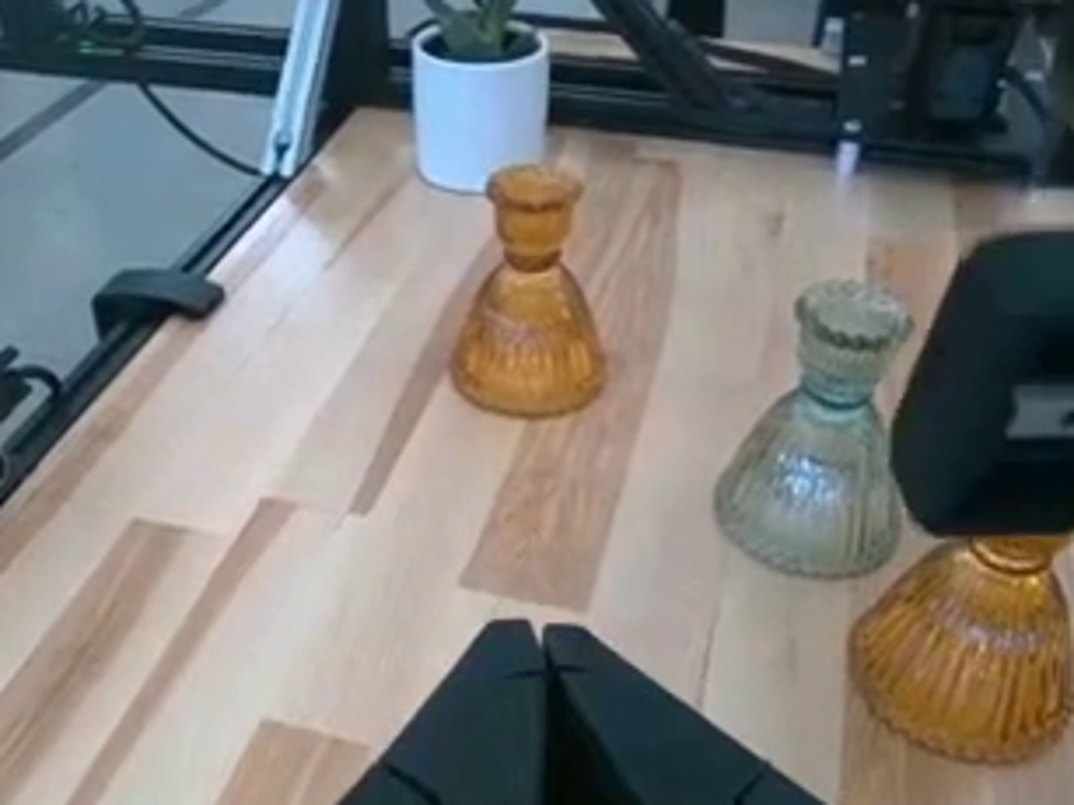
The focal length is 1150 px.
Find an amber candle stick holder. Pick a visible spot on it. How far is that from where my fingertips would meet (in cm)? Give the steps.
Where the fingertips would meet: at (542, 672), depth ≈ 10.9 cm
Amber candle stick holder: at (526, 351), depth ≈ 47.1 cm
Ahead = object depth - fingertip depth = 47.1 - 10.9 = 36.2 cm
Right of the fingertips ≈ 2.9 cm
Down from the fingertips ≈ -7.0 cm
Straight-line distance = √(ahead² + right² + down²) = √(36.2² + 2.9² + (-7.0)²) = 37.0 cm
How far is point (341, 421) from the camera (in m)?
0.474
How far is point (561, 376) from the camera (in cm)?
47.3
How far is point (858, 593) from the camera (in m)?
0.395
